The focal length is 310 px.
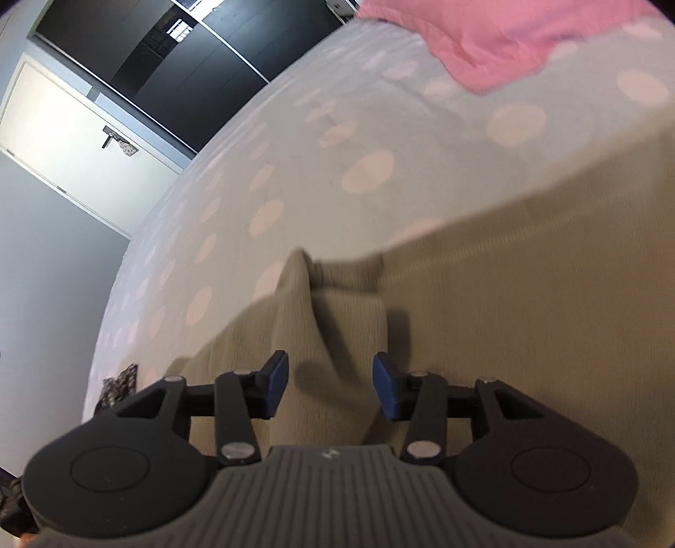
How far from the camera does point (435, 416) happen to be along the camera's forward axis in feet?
0.228

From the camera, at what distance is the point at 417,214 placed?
27.2cm

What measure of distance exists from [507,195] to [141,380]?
2.023 feet

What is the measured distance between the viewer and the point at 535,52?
250 millimetres

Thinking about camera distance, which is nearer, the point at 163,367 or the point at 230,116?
the point at 163,367

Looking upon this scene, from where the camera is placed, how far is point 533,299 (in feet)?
0.532

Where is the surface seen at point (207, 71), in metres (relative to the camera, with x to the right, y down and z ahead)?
(-0.825, -1.393, 1.595)

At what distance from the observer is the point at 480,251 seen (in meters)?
0.200

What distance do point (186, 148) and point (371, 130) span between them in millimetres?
2074

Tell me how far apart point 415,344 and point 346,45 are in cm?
90.7

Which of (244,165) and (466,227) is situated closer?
(466,227)

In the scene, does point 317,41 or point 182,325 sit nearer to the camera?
point 182,325

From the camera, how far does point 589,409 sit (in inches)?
4.43

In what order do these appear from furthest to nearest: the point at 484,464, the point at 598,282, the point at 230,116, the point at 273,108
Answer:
the point at 230,116 → the point at 273,108 → the point at 598,282 → the point at 484,464

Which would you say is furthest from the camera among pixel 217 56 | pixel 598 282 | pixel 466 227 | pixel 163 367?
pixel 217 56

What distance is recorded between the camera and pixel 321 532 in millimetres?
38

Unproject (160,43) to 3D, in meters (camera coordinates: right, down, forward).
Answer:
(-1.115, -1.560, 1.347)

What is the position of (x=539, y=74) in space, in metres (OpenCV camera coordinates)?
(0.237, -0.245, 0.246)

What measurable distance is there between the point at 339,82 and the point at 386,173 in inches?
15.35

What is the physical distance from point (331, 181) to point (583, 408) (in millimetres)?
359

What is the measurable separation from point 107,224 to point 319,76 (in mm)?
2346

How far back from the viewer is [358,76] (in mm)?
528

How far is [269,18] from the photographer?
4.639 ft
